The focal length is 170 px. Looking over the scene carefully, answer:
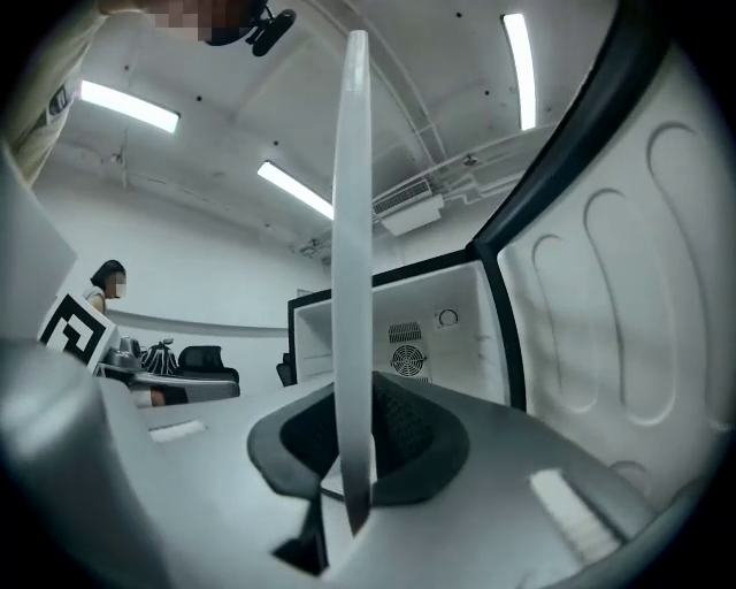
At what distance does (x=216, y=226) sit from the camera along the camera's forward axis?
6.807 feet

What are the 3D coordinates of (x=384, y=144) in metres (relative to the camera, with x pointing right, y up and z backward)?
(0.230, 1.903, -1.844)

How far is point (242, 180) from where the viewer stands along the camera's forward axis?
6.091 feet

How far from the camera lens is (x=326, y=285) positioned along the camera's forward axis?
3786 millimetres

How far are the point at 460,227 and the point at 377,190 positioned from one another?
4.757 feet

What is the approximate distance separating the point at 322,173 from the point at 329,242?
4.254 ft

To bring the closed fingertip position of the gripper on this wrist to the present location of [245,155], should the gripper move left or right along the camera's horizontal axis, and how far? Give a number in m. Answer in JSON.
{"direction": "left", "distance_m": 1.498}

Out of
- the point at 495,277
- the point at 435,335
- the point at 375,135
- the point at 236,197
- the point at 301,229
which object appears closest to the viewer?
the point at 495,277

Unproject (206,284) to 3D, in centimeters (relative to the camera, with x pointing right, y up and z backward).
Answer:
(-217.0, 9.5, -186.0)

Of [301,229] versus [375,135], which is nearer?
[375,135]

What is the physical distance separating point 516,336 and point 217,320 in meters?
2.812

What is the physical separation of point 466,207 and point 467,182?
18.86 inches

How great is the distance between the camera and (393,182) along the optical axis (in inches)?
97.03

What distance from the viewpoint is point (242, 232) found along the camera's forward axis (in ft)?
7.956

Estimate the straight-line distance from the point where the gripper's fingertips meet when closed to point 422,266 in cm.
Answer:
20.7

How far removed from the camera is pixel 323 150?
181.0 centimetres

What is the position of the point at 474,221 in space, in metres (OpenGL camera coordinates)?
(1.661, 1.087, -2.332)

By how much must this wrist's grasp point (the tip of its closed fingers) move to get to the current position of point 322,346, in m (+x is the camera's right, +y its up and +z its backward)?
(-0.104, -0.085, -0.311)

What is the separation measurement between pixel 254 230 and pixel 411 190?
2610 mm

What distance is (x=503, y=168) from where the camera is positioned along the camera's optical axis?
6.121 feet

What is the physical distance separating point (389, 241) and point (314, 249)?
1.475m

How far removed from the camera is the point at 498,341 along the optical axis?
19.0 centimetres

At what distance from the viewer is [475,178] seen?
200.9 cm

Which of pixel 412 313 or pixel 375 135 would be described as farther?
pixel 375 135

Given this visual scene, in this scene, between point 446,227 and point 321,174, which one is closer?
point 321,174

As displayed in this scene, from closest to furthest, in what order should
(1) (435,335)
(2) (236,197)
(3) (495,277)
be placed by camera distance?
(3) (495,277) < (1) (435,335) < (2) (236,197)

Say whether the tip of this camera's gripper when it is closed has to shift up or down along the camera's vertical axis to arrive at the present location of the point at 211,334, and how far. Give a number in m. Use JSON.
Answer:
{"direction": "down", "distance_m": 0.511}
